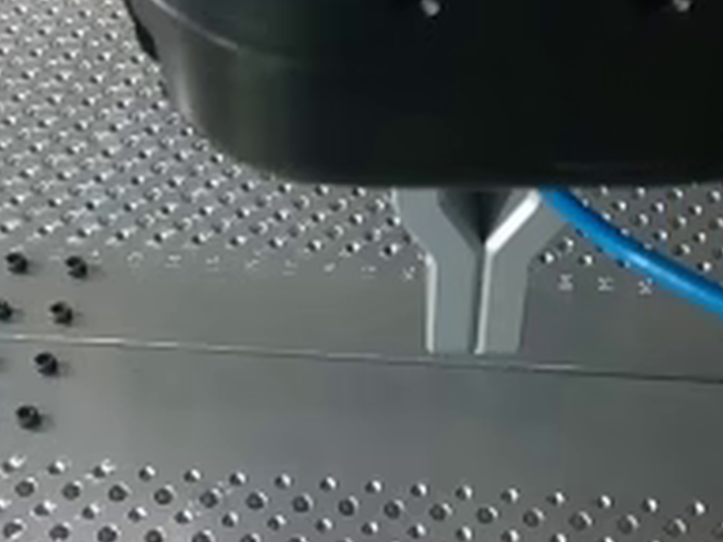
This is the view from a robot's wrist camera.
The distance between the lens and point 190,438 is 514 mm.
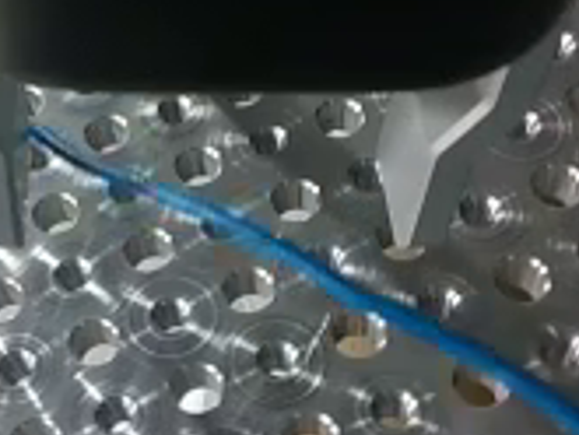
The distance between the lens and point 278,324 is 184 mm.
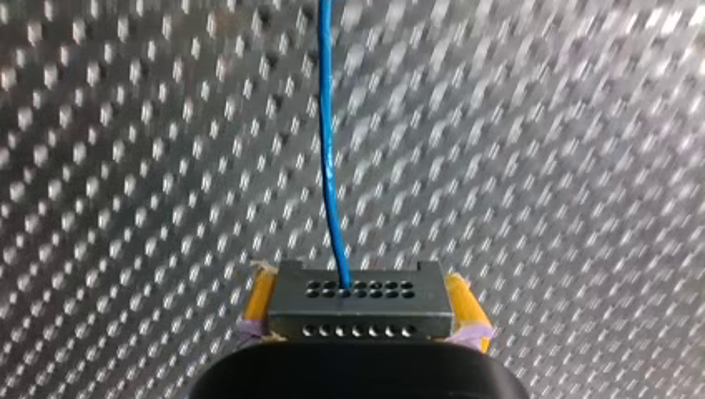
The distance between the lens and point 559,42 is 230 mm.
